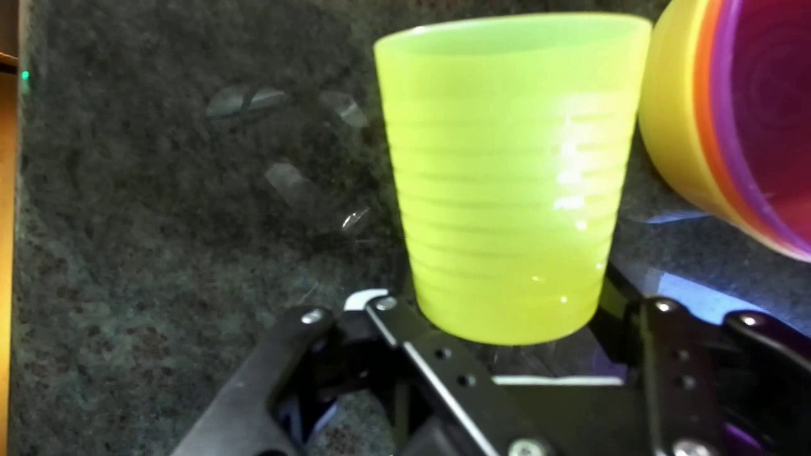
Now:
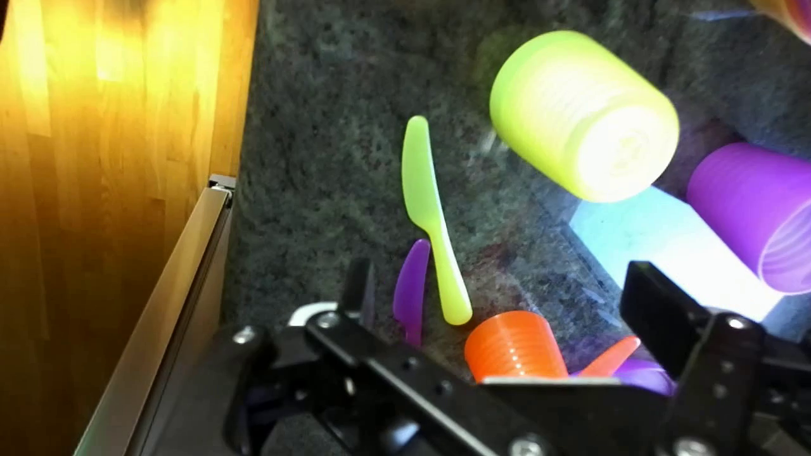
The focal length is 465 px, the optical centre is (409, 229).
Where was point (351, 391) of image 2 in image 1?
on the gripper
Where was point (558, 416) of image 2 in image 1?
on the gripper
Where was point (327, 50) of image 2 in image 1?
[98, 362]
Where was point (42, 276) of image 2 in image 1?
out of view
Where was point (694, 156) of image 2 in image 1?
hidden
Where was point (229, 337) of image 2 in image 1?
on the gripper
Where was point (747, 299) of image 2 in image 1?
out of view
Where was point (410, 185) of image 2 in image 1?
out of view
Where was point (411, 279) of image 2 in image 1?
out of view
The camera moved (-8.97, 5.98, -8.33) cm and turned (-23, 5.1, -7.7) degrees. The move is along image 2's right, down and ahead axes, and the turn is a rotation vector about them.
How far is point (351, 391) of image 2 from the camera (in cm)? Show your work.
In image 1: it moves with the camera, so can't triangulate
Depth by eye: about 9.8 cm
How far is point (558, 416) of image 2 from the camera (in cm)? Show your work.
In image 1: it moves with the camera, so can't triangulate
Depth by eye: about 8.7 cm
